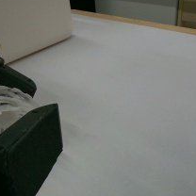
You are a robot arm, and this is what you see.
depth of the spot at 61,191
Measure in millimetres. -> 167
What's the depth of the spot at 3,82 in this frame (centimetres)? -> 24.2
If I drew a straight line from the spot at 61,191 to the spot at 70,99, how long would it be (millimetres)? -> 123
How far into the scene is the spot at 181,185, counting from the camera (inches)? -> 6.0
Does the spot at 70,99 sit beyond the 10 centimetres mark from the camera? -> Yes
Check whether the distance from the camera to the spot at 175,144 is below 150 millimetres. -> No
